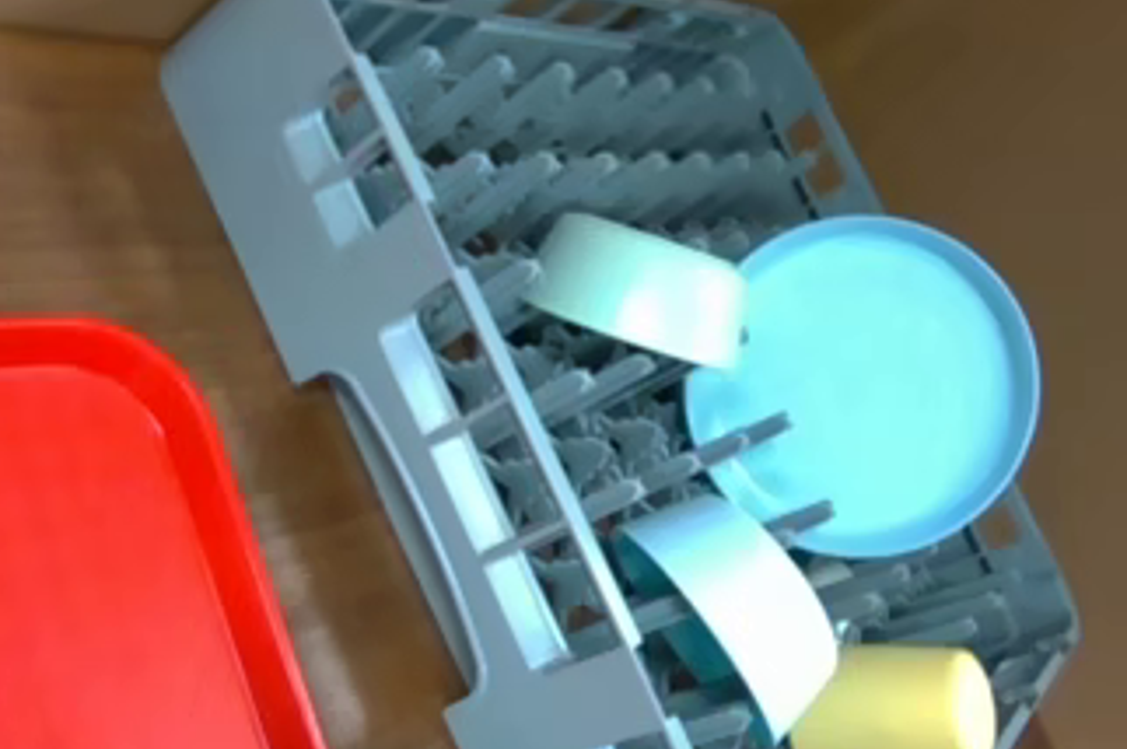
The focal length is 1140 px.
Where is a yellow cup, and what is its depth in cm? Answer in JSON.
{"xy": [901, 719], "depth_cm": 54.5}
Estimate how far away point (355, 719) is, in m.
0.45
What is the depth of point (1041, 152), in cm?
81.7
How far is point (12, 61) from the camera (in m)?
0.45
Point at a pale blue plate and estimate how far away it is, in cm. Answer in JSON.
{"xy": [887, 334], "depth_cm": 61.6}
